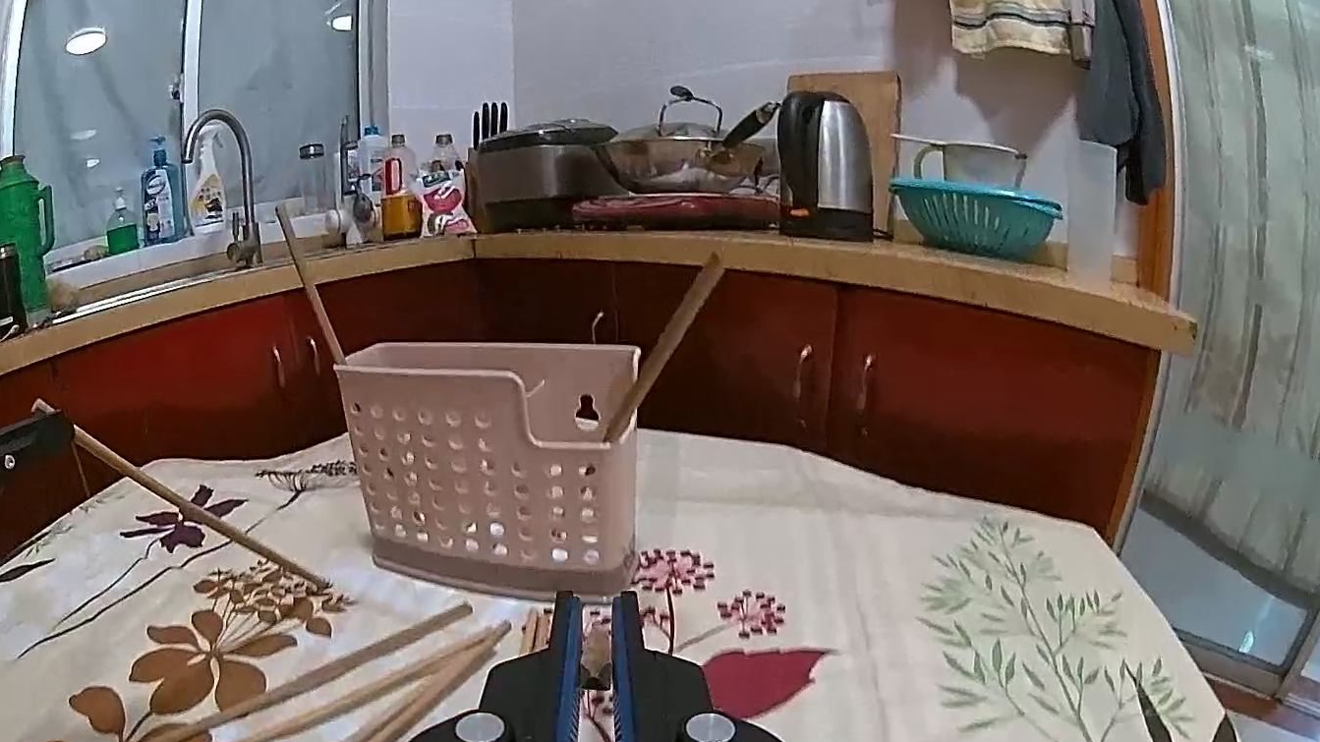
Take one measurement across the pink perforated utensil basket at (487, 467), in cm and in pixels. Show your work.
True size: about 16.0 cm
Edge pixels: (485, 592), (489, 343)
Size in the image = sqrt((489 - 485)^2 + (592 - 343)^2) = 249 px
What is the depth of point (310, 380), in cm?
92.5
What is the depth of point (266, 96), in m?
1.271
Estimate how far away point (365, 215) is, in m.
1.322
